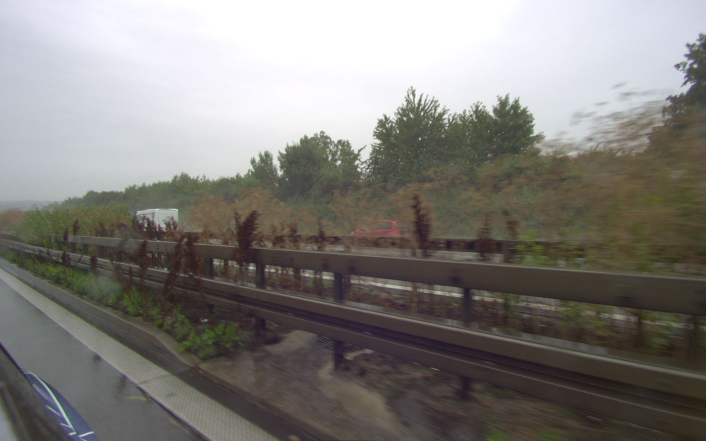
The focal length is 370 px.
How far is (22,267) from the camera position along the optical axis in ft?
39.5

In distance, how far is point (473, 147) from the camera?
108ft

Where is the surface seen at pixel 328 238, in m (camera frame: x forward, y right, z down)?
(6.28, -0.33, 0.32)

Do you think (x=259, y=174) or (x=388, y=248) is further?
(x=259, y=174)

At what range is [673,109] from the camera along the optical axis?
8.10 ft

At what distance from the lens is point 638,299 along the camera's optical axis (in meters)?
1.97

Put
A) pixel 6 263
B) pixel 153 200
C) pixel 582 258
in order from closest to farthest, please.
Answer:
pixel 582 258 → pixel 6 263 → pixel 153 200

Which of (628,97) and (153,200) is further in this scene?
(153,200)

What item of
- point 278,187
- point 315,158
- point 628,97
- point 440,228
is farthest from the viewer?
point 278,187

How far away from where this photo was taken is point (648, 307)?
1973 mm

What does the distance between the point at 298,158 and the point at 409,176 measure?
16696 millimetres

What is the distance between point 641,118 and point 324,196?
38207mm

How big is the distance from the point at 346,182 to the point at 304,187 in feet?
24.6

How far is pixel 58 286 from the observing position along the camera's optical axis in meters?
8.57

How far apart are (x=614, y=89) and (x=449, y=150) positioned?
106ft

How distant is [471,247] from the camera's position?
13.8 feet

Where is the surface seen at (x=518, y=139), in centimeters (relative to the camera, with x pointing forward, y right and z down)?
(3036, 1417, -644)

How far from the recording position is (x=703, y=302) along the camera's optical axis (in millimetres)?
1801

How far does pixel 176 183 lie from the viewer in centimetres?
7692

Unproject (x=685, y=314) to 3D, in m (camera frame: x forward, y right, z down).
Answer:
(1.88, 1.73, 0.48)

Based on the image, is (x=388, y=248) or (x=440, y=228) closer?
(x=440, y=228)

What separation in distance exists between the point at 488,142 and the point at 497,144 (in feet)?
4.93

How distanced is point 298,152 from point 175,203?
37.0 metres
